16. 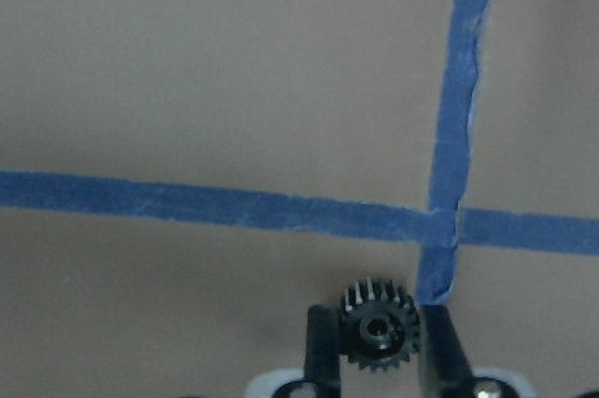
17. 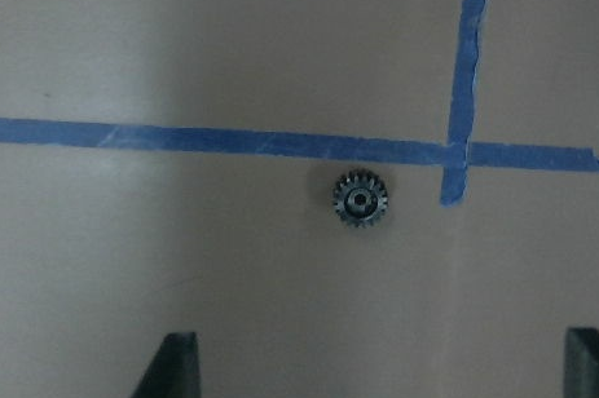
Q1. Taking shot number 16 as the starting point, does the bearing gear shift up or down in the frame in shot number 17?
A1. up

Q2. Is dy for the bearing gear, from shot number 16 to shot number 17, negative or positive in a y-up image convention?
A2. positive

